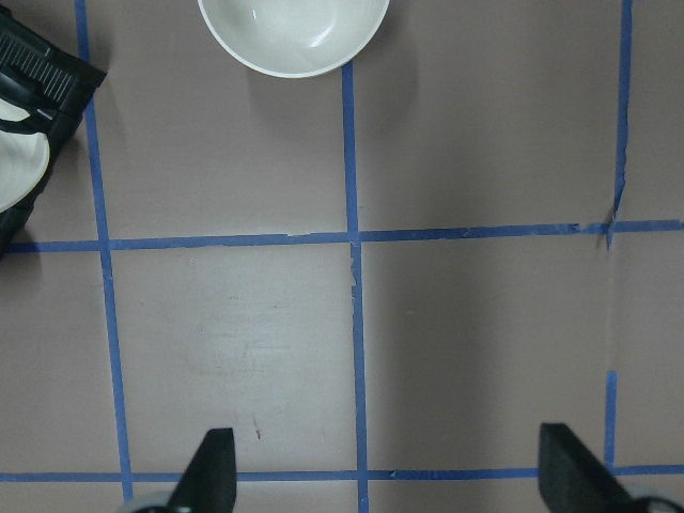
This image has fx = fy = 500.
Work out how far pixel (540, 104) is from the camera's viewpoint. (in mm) The estimated depth of pixel (540, 104) from the camera is 442 mm.
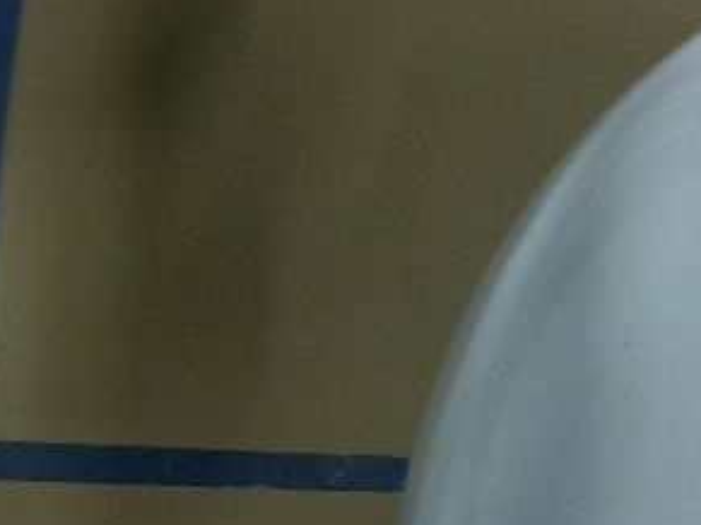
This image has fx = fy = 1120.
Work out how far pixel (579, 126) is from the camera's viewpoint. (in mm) The estimated depth of pixel (579, 126) from the camera is 344 mm.
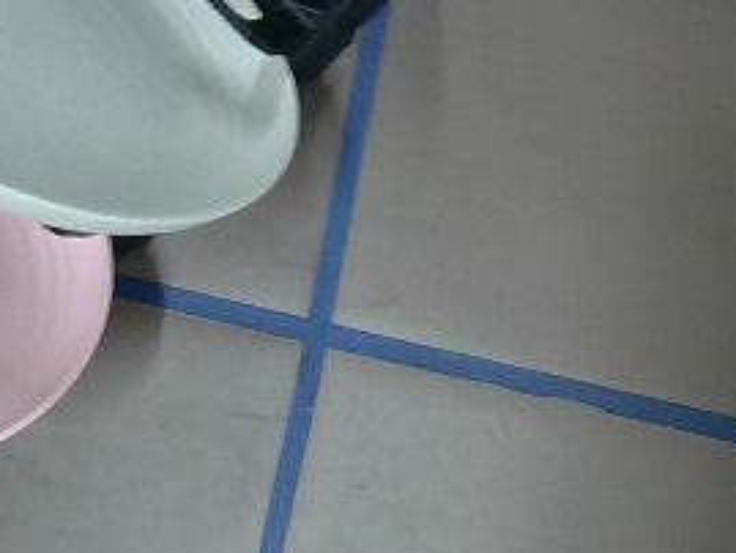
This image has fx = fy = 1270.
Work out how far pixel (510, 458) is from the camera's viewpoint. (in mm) The estimated depth of pixel (510, 458) from the camera is 512 mm.
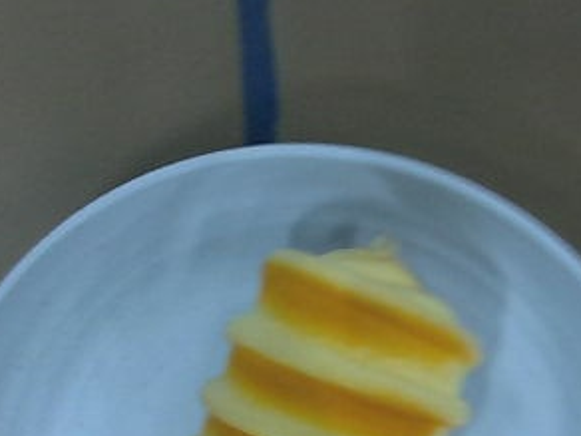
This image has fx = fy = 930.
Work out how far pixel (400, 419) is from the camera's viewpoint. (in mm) The estimated depth of pixel (400, 419) from the camera is 223 mm.
